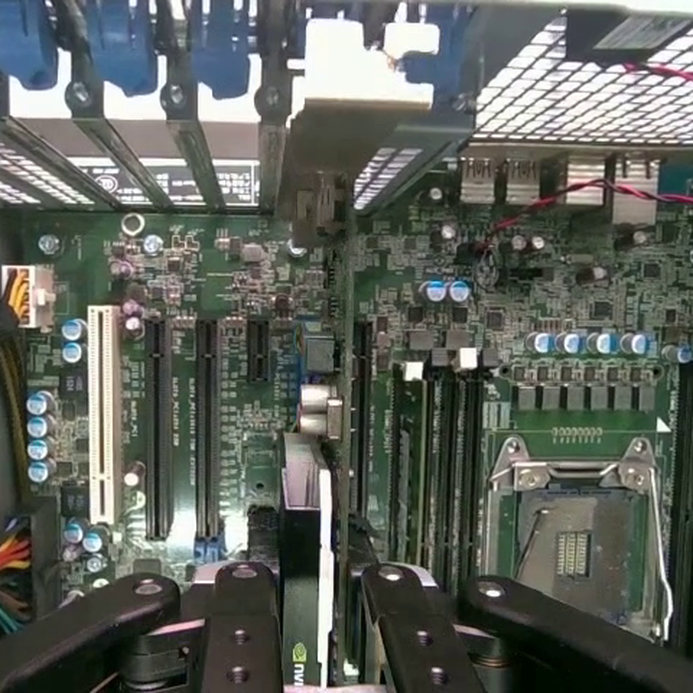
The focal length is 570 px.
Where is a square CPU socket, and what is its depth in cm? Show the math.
Location: (578, 536)
Opposite edges: (489, 525), (660, 533)
Apparent span = sqrt((660 - 489)^2 + (533 - 525)^2) = 171 px
True span: about 7.6 cm
Depth = focal length * true span / apparent span = 570 * 7.6 / 171 = 25.3 cm
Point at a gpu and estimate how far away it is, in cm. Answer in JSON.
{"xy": [303, 498], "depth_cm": 12.8}
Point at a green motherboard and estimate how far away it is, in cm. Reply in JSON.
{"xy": [240, 289], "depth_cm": 23.3}
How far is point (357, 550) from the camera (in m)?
0.126
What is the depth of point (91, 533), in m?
0.230
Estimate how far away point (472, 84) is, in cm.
12.2
